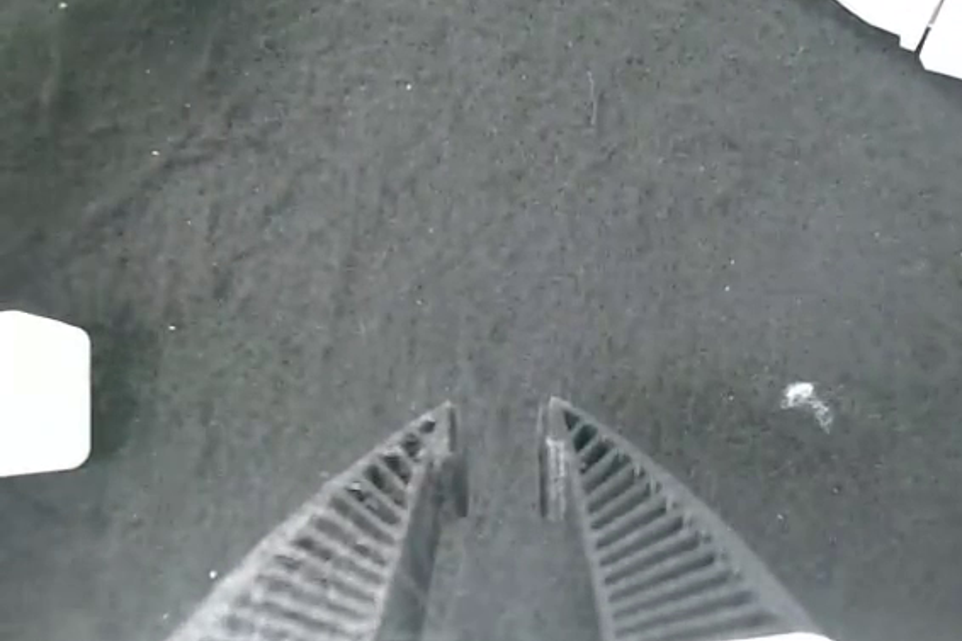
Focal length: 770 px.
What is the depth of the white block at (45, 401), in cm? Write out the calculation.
True size ≈ 3.0 cm
Endpoints: (45, 317), (45, 471)
Size in the image = 471 - 317 = 154 px
Depth = focal length · true size / size in the image = 770 · 3.0 / 154 = 15.0 cm
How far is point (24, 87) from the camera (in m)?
0.181
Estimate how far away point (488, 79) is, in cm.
18.1
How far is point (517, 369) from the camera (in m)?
0.165
